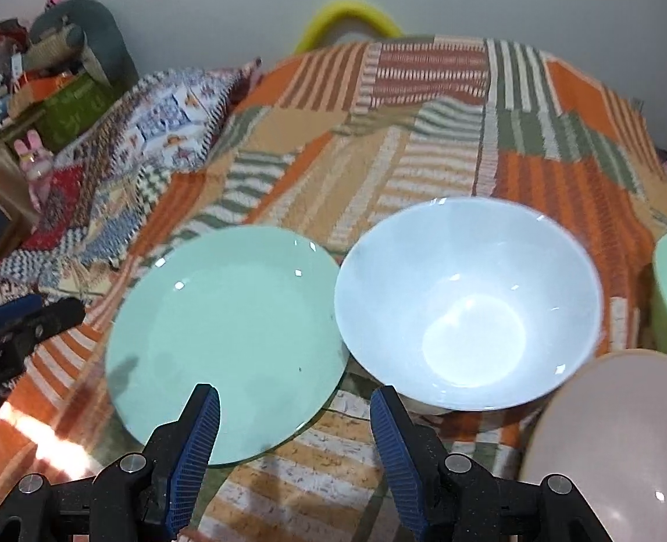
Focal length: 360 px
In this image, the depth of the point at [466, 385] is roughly 7.3 inches.
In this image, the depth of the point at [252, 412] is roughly 7.9 inches.
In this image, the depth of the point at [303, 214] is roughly 12.2 inches.
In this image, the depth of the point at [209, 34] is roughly 44.7 inches.
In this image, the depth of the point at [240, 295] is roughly 10.3 inches.
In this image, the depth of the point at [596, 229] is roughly 8.9 inches.
